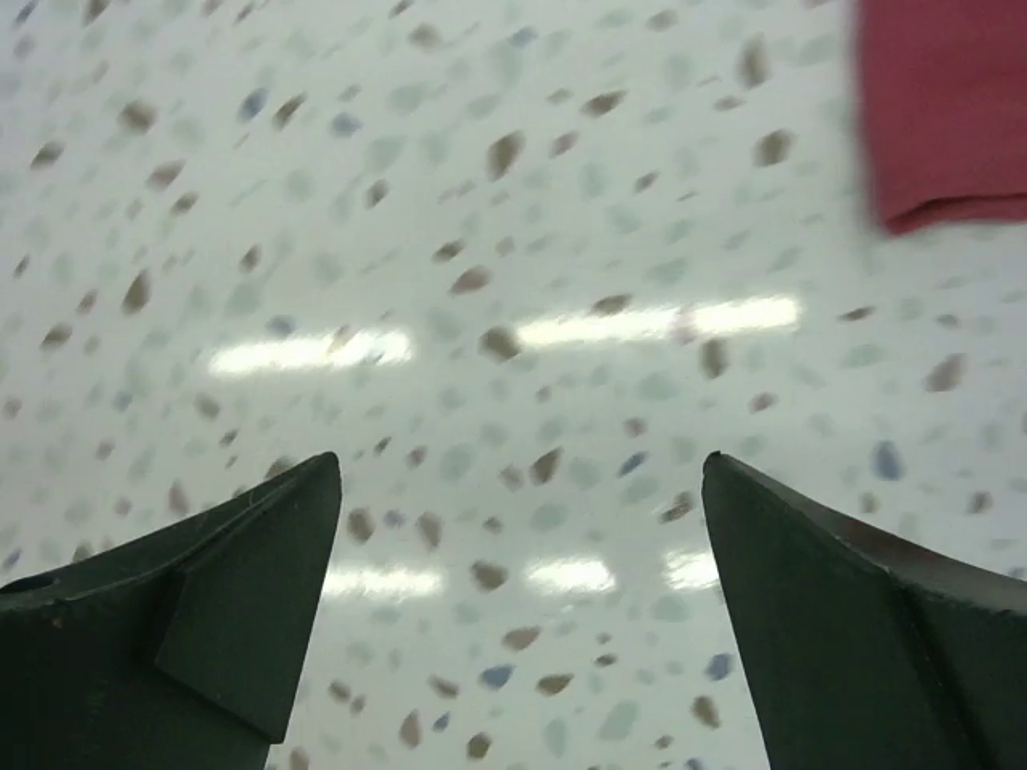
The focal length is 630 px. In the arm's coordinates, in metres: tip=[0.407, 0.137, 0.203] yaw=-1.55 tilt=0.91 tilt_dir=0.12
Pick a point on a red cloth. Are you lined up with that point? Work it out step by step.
Red cloth: pixel (942, 63)
Going straight down, the gripper lands at: (572, 436)
Error right in the image ≈ 0.176 m
Error up in the image ≈ 0.175 m
Image right, in the arm's axes = (cos(yaw), sin(yaw)) = (cos(-1.55), sin(-1.55)) = (0.021, -1.000)
Image up, in the arm's axes = (-sin(yaw), cos(yaw)) = (1.000, 0.021)
Move = error right * image right + error up * image up = 0.176 * (0.021, -1.000) + 0.175 * (1.000, 0.021) = (0.179, -0.172) m
Target = tip + move = (0.407, 0.137) + (0.179, -0.172) = (0.586, -0.035) m
Distance to move = sqrt(0.179^2 + (-0.172)^2) = 0.248 m
Lined up (within 0.02 m)? 0.248 >= 0.02, so no
